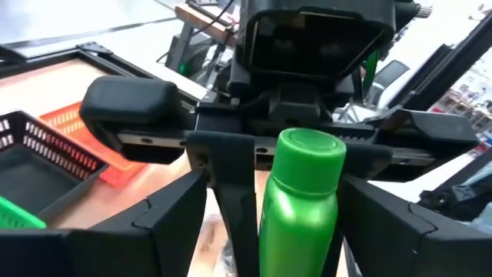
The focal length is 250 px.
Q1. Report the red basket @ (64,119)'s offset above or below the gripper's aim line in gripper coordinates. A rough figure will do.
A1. down by 5 cm

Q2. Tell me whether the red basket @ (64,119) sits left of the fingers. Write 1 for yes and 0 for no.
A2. 1

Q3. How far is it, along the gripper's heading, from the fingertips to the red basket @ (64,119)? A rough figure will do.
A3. around 29 cm

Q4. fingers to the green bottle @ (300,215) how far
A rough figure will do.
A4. around 4 cm

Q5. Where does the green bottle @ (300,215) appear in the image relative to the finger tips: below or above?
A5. below

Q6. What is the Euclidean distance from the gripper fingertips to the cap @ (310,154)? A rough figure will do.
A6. around 4 cm

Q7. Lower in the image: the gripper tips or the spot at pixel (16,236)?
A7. the spot at pixel (16,236)

